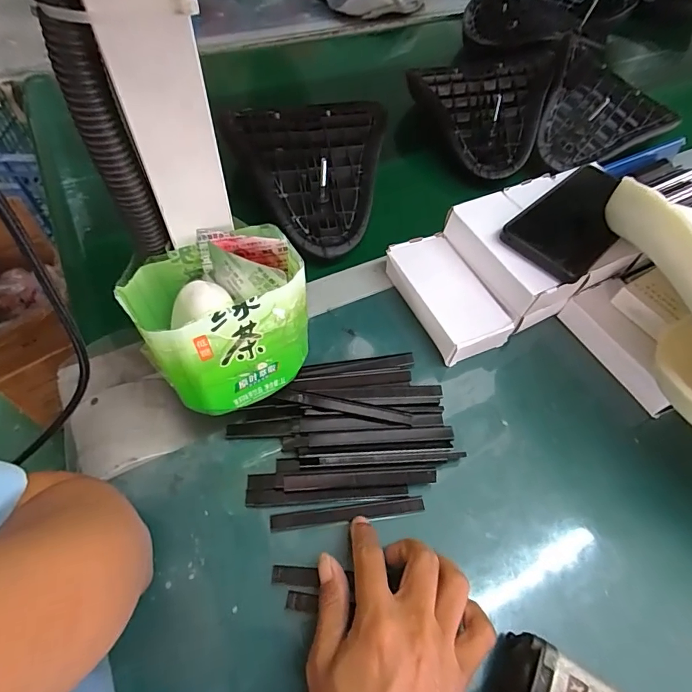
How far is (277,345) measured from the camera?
0.286m

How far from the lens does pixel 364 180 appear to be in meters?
0.465

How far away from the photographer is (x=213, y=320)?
245 millimetres

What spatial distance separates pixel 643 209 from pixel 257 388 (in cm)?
29.1

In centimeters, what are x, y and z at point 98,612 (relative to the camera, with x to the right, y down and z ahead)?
(-9.3, 10.0, 16.3)

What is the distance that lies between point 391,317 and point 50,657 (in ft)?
1.098

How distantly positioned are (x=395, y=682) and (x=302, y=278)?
8.51 inches

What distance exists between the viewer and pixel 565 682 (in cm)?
23.0

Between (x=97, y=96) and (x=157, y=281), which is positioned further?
(x=157, y=281)

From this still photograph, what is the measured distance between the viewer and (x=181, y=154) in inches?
10.16

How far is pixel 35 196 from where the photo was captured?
1.112 metres

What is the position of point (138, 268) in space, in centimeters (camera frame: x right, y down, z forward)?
(-13.2, -4.9, 27.5)

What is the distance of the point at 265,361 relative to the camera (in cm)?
28.8

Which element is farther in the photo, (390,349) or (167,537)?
(390,349)

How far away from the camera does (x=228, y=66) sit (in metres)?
0.765

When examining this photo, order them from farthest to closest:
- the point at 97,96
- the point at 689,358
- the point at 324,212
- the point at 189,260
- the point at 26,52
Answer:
the point at 26,52 > the point at 324,212 > the point at 689,358 > the point at 189,260 > the point at 97,96

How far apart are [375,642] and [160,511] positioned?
17.3cm

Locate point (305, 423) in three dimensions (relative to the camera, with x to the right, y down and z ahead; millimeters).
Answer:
(-31, 60, 336)

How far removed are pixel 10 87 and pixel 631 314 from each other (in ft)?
2.793

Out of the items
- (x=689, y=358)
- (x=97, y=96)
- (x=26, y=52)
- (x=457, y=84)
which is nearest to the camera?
(x=97, y=96)

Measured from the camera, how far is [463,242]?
419 millimetres

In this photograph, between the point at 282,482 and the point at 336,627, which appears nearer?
the point at 336,627

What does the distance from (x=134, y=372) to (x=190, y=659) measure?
213 mm
